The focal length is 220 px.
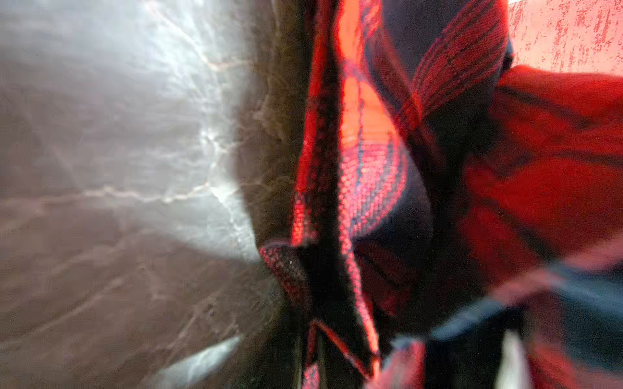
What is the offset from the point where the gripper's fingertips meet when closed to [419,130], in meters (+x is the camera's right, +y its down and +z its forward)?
(0.050, -0.077, 0.004)

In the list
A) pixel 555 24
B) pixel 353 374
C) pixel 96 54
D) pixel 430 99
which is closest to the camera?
pixel 96 54

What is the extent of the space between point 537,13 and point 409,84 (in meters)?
0.75

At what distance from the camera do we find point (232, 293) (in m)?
0.07

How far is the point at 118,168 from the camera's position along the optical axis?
0.04 meters

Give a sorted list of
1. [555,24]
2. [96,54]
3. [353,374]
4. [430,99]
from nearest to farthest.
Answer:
[96,54] < [353,374] < [430,99] < [555,24]

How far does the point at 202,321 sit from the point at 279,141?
5.5 cm

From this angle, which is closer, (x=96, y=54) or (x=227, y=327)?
(x=96, y=54)

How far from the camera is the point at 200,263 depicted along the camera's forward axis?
58 mm

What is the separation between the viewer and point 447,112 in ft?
0.32

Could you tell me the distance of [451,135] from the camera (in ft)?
0.33

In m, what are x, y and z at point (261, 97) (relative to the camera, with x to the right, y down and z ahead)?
(-0.014, -0.027, 0.065)

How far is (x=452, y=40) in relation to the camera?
8.5 centimetres

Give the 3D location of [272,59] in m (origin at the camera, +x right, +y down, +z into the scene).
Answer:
(-0.011, -0.038, 0.066)

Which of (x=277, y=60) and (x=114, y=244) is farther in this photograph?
(x=277, y=60)

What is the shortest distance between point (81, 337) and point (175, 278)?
0.056 feet

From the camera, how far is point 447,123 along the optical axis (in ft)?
0.32

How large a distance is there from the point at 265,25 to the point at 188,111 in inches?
1.31

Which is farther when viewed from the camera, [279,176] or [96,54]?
[279,176]

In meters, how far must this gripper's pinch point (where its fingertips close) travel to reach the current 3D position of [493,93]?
0.12

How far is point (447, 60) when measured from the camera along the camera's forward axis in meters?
0.09

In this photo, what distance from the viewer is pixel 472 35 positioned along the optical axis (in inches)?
3.37

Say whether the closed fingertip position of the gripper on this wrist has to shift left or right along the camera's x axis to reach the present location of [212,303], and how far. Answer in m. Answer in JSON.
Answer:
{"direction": "left", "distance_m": 0.027}

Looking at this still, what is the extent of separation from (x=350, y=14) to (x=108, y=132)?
0.06 meters

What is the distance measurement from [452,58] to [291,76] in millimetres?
67

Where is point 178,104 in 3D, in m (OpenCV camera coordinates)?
(-0.029, -0.018, 0.049)

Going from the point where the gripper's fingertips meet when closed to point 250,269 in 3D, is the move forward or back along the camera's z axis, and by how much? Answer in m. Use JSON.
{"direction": "back", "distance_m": 0.021}
